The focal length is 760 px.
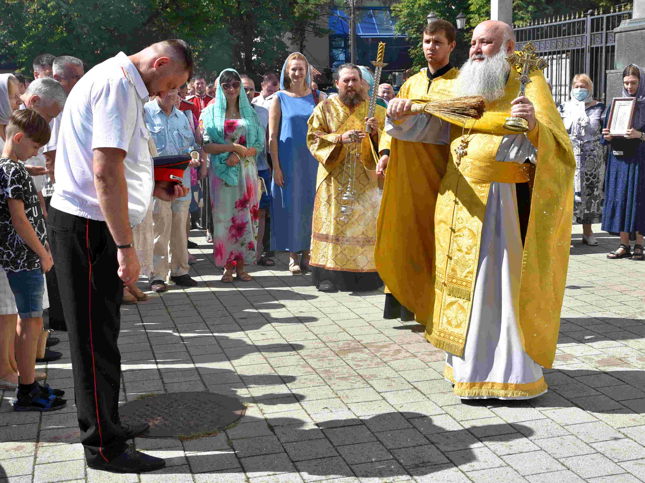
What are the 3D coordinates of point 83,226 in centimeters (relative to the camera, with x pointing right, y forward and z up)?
(-109, 346, 7)

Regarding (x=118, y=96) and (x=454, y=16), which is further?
(x=454, y=16)

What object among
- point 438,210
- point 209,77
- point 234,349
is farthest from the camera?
point 209,77

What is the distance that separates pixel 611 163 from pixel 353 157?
3909 millimetres

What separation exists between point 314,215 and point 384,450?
167 inches

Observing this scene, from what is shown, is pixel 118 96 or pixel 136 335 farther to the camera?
pixel 136 335

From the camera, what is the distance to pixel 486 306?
4.62 metres

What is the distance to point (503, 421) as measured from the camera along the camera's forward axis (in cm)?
430

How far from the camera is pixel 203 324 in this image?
6.56 metres

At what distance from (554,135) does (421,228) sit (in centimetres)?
118

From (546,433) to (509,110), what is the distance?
1910 mm

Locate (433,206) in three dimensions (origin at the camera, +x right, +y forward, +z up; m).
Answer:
(0.77, 5.24, 0.24)

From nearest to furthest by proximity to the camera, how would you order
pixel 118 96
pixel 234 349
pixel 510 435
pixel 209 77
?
pixel 118 96 → pixel 510 435 → pixel 234 349 → pixel 209 77

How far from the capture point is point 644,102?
909cm

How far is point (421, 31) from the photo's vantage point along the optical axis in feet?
150

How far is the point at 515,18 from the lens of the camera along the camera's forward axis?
124 ft

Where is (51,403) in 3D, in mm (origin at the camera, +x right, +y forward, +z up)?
(-1625, 4539, -973)

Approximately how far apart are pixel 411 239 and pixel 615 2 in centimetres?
3159

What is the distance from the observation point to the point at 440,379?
5.03m

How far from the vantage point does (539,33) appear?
1473 cm

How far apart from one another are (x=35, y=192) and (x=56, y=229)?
122cm

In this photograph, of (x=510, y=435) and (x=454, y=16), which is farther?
(x=454, y=16)

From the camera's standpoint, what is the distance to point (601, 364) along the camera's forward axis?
5292mm
